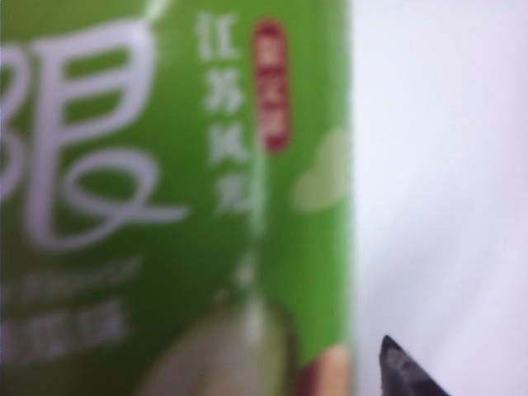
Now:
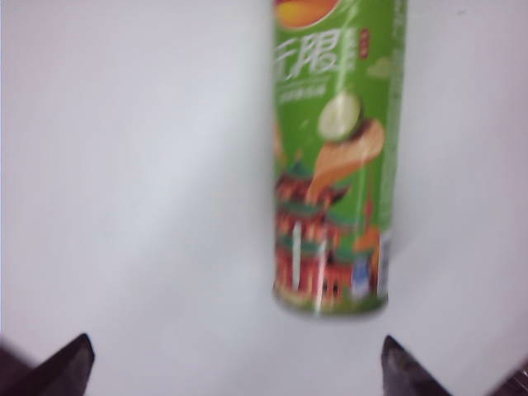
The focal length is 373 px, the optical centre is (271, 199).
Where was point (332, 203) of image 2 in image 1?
out of view
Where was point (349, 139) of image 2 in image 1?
out of view
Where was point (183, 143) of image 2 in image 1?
out of view
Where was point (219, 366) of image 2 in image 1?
out of view
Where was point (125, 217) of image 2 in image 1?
out of view
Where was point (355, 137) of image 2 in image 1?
out of view
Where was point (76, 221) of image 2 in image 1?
out of view
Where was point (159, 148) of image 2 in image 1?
out of view
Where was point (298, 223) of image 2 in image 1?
out of view
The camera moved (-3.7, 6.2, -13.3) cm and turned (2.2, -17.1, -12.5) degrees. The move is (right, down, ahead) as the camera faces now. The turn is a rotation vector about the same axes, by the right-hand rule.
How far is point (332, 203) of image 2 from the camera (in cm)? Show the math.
In image 1: out of view, so can't triangulate
Depth by eye ≈ 18.2 cm
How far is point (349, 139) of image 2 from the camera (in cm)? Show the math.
In image 1: out of view, so can't triangulate
Depth by eye ≈ 17.5 cm
